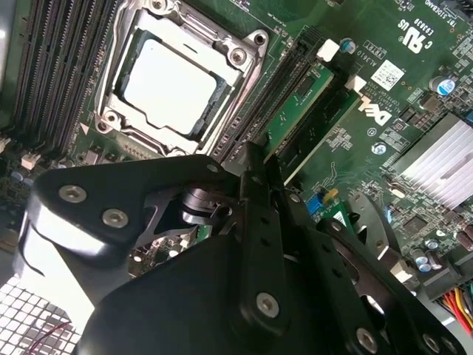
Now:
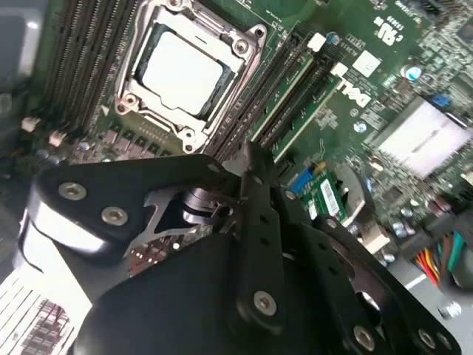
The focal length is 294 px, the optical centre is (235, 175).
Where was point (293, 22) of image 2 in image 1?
[299, 27]
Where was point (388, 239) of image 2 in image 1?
[410, 275]
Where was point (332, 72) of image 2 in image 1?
[347, 86]
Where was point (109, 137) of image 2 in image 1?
[89, 159]
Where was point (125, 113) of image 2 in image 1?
[106, 132]
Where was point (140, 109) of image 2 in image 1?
[122, 127]
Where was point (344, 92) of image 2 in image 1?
[360, 109]
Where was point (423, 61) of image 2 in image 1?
[456, 71]
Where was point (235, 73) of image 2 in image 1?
[231, 87]
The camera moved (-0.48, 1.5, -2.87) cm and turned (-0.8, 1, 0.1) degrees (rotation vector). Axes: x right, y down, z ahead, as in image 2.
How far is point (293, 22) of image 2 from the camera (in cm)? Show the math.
Same point in image 1: (299, 27)
Lens distortion: small
Without the rotation = (299, 27) rotated by (0.8, -1, -0.1) degrees = (294, 22)
Disparity in x = 294 − 293 = 1 px, too small to triangulate
Depth ≈ 17.4 cm
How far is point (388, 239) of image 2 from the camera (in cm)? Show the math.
Same point in image 1: (410, 275)
Lens distortion: small
Without the rotation = (410, 275) rotated by (0.8, -1, -0.1) degrees = (403, 269)
Disparity in y = 269 − 239 = 30 px
Pixels from centre = 269 − 175 = 94 px
Depth = (focal length × move down − pixels from centre × move ahead) / disparity = (294 × 1.5 − 94 × (-2.87)) / 30 = (441 − (-269.78)) / 30 = 710.78 / 30 = 23.7 cm
